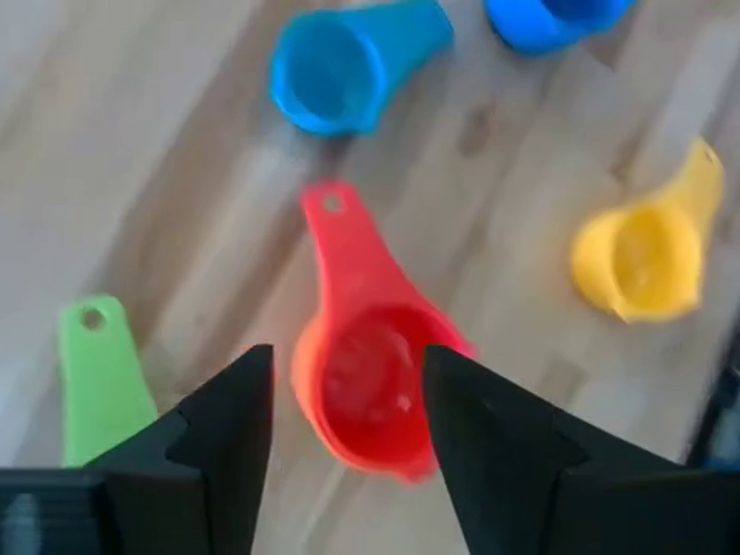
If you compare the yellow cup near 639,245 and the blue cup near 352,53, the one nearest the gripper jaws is the blue cup.
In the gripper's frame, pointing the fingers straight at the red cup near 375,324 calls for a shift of 2.3 cm right and 5.3 cm down.
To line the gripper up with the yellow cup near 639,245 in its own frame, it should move 21.0 cm right and 3.5 cm down.
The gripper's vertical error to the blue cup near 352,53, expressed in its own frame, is 8.0 cm up.
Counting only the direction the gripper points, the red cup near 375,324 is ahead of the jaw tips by 13.7 cm.
